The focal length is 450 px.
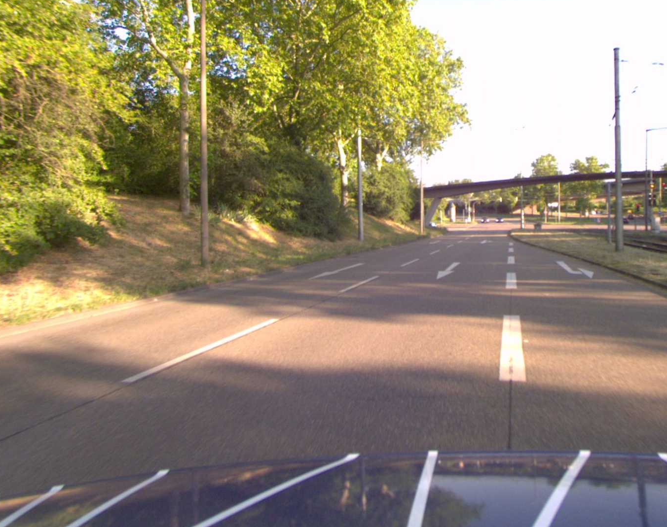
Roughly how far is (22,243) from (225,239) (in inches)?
325

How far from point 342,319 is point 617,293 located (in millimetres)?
6144

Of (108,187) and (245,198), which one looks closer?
(108,187)

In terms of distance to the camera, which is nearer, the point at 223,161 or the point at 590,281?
the point at 590,281

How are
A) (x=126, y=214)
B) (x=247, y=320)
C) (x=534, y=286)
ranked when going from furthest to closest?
(x=126, y=214)
(x=534, y=286)
(x=247, y=320)

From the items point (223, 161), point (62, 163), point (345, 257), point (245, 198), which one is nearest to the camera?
point (62, 163)

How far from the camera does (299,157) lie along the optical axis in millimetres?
28756

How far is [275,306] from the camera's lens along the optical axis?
1004cm

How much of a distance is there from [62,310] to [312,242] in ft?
53.5

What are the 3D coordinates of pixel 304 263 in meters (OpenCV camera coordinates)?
(-0.87, -0.04, 18.23)

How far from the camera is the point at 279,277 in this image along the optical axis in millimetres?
15822

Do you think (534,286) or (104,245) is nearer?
(534,286)

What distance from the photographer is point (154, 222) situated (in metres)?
19.3

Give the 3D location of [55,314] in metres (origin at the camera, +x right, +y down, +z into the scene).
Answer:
(-4.91, 0.89, 9.84)

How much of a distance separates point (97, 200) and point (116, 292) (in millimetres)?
4282

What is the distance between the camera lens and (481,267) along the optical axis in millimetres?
15499

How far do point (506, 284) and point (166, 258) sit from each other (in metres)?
10.8

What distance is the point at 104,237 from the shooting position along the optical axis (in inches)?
540

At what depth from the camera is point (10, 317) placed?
31.8 feet

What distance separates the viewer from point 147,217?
1955 cm

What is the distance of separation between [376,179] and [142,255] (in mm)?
33020

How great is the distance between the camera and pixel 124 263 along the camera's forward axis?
1454 cm

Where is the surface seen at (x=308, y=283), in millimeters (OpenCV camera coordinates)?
(-523, 550, 13489)
